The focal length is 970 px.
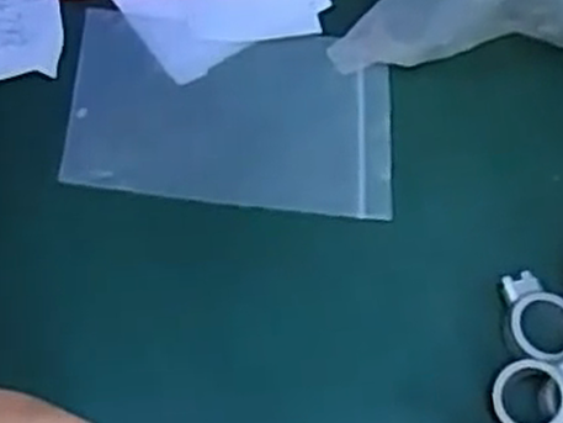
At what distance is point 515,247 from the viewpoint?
37.3 cm

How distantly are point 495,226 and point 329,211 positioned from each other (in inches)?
2.53

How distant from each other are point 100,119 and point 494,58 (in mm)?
166

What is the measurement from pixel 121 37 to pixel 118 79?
2.0 cm

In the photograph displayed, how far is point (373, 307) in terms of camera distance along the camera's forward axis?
365 millimetres

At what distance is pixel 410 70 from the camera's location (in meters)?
0.397

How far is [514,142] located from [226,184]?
0.119 meters

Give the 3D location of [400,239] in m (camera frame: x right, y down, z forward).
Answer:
(0.044, 0.010, 0.370)

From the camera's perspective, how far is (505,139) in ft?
1.294

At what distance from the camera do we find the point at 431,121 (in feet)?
1.293

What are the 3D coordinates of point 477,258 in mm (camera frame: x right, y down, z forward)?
(73, 17, 370)

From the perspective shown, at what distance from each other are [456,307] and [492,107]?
0.089 meters

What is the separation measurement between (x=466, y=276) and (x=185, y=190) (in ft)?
0.356

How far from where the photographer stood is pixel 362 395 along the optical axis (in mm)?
355

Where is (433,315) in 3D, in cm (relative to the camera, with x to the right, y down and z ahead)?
(5.5, 3.7, 36.3)

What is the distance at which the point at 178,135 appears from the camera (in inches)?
14.58

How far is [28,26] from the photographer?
371mm

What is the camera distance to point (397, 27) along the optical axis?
380 millimetres
